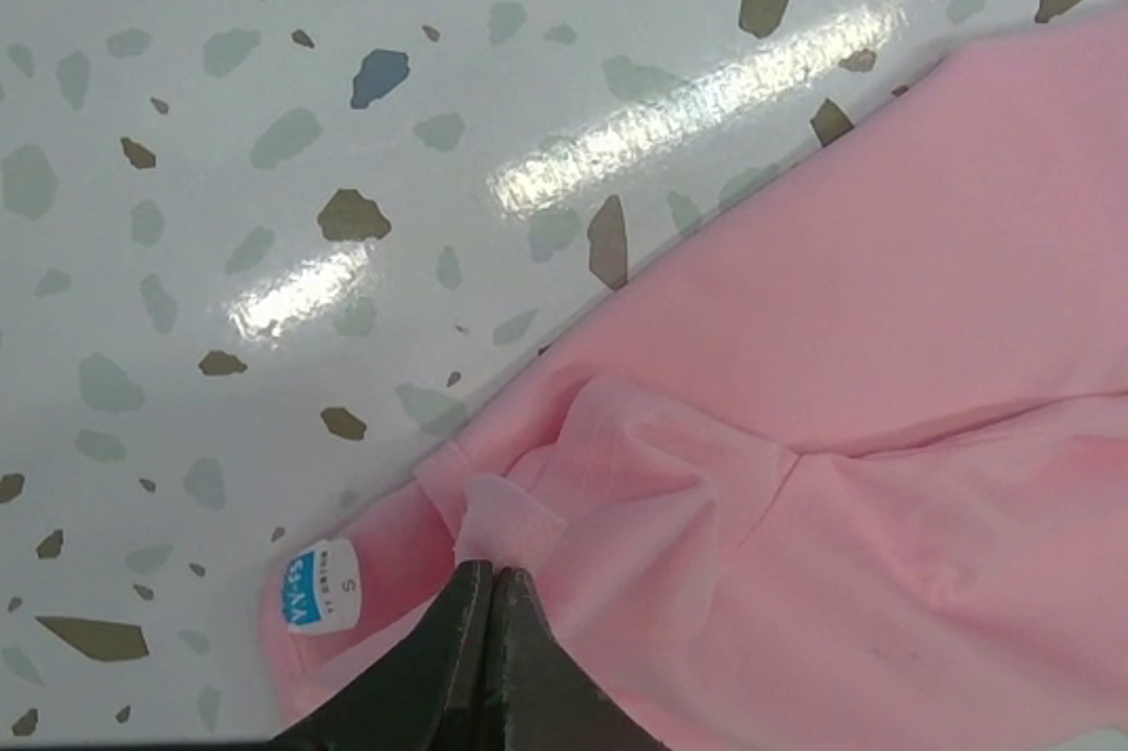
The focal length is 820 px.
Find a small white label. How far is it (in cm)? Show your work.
Location: (323, 583)
Edges: (321, 541), (321, 634)
Size in pixels = 634 - 541 = 93 px
Physical size ≈ 2.5 cm
Depth = focal length × physical size / size in pixels = 820 × 2.5 / 93 = 22.0 cm
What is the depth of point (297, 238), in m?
0.230
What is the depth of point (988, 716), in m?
0.266
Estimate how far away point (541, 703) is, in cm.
8.4
